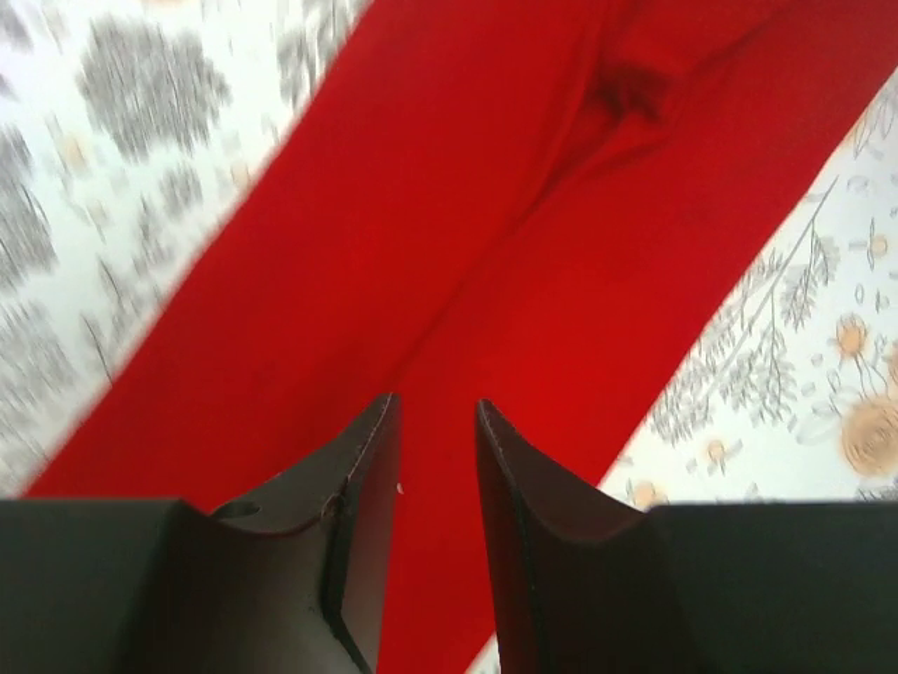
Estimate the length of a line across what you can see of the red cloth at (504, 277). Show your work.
True span ≈ 20.6 cm
Opposite edges: (298, 129), (660, 389)
Span in the image = √((660 - 298)² + (389 - 129)²) = 446 px
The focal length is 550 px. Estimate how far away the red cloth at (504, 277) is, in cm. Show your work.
Distance from the camera = focal length × true span / span in the image = 550 × 20.6 / 446 = 25.4 cm
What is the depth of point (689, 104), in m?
0.25
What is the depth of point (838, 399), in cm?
27.8
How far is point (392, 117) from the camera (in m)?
0.24
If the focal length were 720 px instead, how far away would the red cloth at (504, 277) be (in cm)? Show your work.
Distance from the camera = focal length × true span / span in the image = 720 × 20.6 / 446 = 33.3 cm
